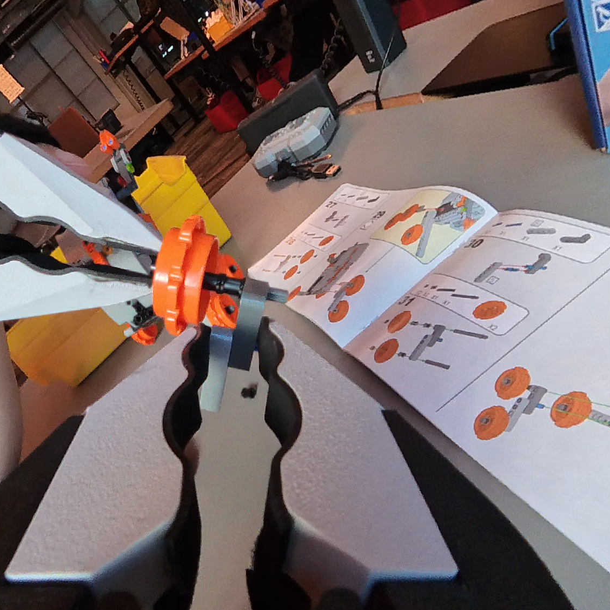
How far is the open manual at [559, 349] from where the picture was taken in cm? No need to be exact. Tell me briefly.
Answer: Close to 21 cm.
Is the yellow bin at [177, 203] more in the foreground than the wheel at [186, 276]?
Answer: No
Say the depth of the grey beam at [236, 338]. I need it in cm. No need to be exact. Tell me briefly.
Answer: Somewhere near 14 cm.
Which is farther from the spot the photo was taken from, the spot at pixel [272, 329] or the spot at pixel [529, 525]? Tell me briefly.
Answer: The spot at pixel [529, 525] is further away.
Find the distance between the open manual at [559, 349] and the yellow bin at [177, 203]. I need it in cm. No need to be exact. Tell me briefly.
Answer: I get 39 cm.
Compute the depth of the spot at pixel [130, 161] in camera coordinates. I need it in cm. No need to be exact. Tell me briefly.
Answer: Somewhere near 38 cm.
